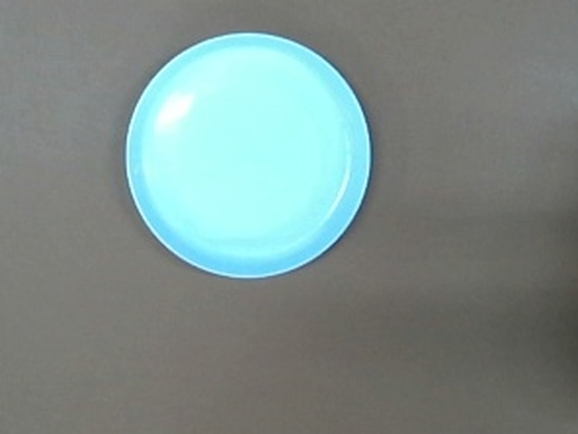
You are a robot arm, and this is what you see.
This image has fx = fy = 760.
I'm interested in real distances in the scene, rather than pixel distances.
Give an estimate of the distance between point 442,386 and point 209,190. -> around 24.4 cm
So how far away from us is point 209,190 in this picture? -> around 59.0 cm
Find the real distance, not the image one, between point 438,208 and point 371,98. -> around 10.1 cm
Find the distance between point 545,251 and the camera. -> around 61.2 cm
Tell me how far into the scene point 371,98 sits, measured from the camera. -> around 59.4 cm
